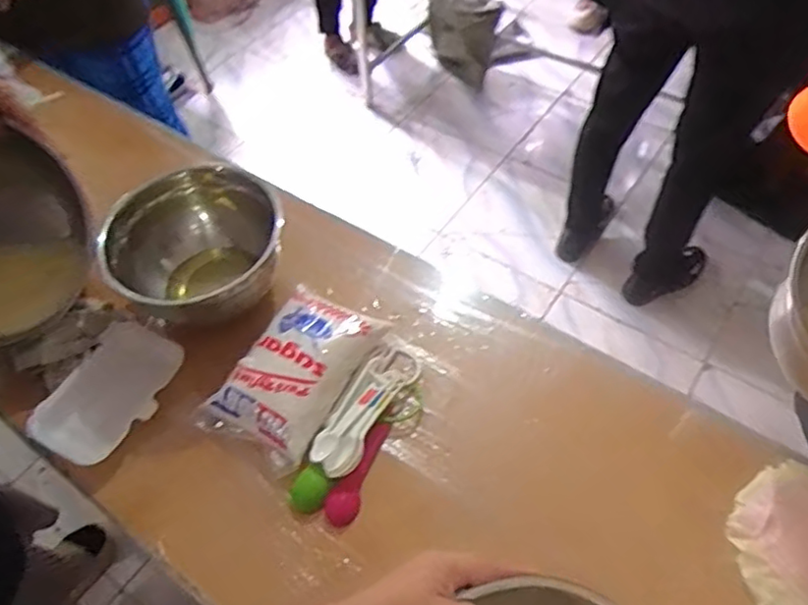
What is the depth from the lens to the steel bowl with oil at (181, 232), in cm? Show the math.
Edge pixels: (97, 243), (280, 243)
True size across the line of sight ≈ 22.6 cm
Size in pixels = 280 − 97 = 183 px
Focal length ≈ 640 px
Depth = focal length × true size ÷ size in pixels = 640 × 22.6 ÷ 183 = 79.0 cm
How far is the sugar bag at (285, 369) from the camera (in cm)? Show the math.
Edge pixels: (390, 323), (277, 470)
True size across the line of sight ≈ 21.1 cm
Size in pixels = √((390 − 277)² + (470 − 323)²) = 185 px
Depth = focal length × true size ÷ size in pixels = 640 × 21.1 ÷ 185 = 73.0 cm
